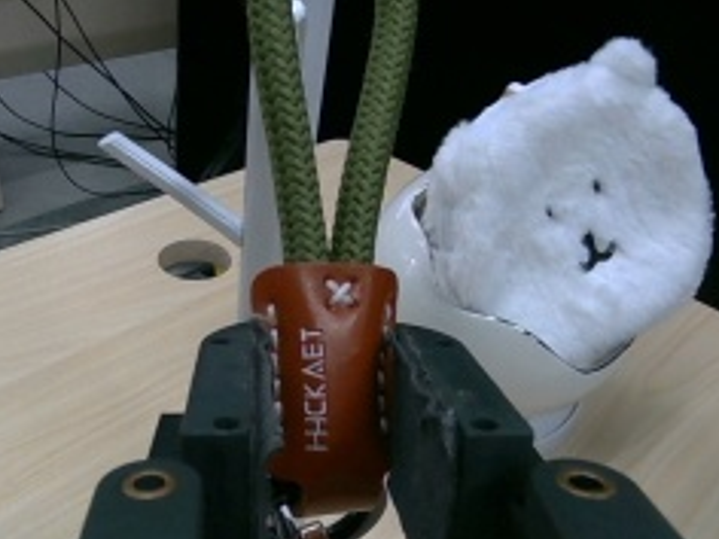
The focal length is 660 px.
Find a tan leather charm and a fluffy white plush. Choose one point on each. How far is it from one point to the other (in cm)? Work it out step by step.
Tan leather charm: at (324, 302), depth: about 9.3 cm
Fluffy white plush: at (568, 217), depth: about 28.8 cm
Difference in the image plane: about 13.0 cm
Depth difference = 28.8 - 9.3 = 19.5 cm
Straight-line distance = sqrt(difference in the image plane^2 + depth difference^2) = sqrt(13.0^2 + 19.5^2) = 23.4 cm
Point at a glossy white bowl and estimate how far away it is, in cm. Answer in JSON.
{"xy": [546, 385], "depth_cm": 28.3}
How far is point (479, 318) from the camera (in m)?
0.270
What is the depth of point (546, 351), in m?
0.270
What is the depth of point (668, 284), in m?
0.296
